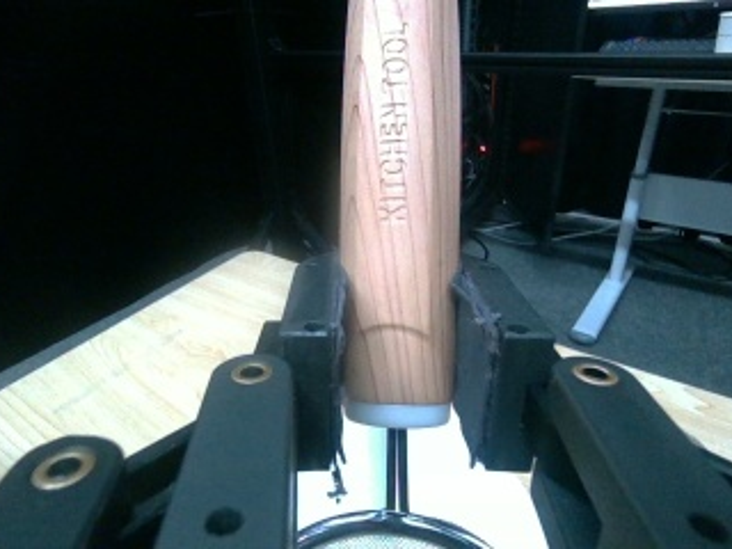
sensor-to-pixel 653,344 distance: 139 centimetres
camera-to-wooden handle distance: 9 centimetres
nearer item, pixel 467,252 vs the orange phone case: No orange phone case in view
